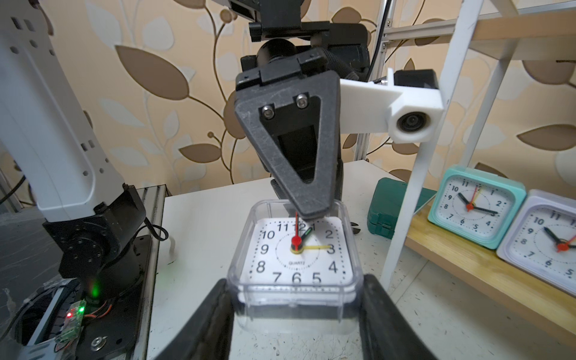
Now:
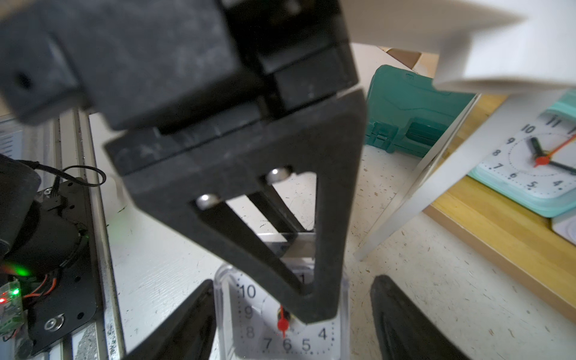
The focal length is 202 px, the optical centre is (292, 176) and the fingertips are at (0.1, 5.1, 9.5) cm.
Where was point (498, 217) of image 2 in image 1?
[459, 248]
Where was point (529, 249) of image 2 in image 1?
[482, 266]
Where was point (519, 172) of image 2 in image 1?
[464, 218]
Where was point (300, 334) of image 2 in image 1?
[310, 267]
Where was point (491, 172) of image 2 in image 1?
[449, 221]
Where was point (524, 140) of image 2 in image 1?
[456, 196]
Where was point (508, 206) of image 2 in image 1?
[467, 244]
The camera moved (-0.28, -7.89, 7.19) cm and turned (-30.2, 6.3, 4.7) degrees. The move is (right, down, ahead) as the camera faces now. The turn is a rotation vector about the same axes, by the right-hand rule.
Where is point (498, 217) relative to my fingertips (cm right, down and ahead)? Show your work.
Match in image 1: (459, 248)
Lens distortion: small
Without the rotation = (459, 248) rotated by (30.2, -6.3, -4.7) degrees = (422, 125)
Shift in y = 125 - 217 = -92 px
Pixels from centre = 125 - 176 = -51 px
Depth = (focal length * move down - pixels from centre * move ahead) / shift = (202 * (-7.89) - (-51) * 7.19) / (-92) = (-1593.78 - (-366.69)) / (-92) = -1227.09 / (-92) = 13.3 cm
Right of the camera = (x - centre x) * depth / focal length = (498 - 292) * 13.3 / 202 = 13.6 cm
Down from the camera = (y - centre y) * depth / focal length = (217 - 176) * 13.3 / 202 = 2.7 cm
Offset = (right, down, depth) - fingertips = (13.6, 2.7, 13.3) - (0.1, 5.1, 9.5) = (13.5, -2.4, 3.8) cm
Would the fingertips close on that exact spot? no
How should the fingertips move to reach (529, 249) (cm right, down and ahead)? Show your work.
Match in image 1: (482, 266)
Lens distortion: small
Without the rotation = (482, 266) rotated by (30.2, -6.3, -4.7) degrees = (436, 139)
Shift in y = 139 - 249 = -110 px
Pixels from centre = 139 - 176 = -37 px
Depth = (focal length * move down - pixels from centre * move ahead) / shift = (202 * (-7.89) - (-37) * 7.19) / (-110) = (-1593.78 - (-266.03)) / (-110) = -1327.75 / (-110) = 12.1 cm
Right of the camera ~ 14.2 cm
Down from the camera ~ 4.1 cm
Offset = (right, down, depth) - fingertips = (14.2, 4.1, 12.1) - (0.1, 5.1, 9.5) = (14.1, -1.0, 2.6) cm
Would the fingertips close on that exact spot? no
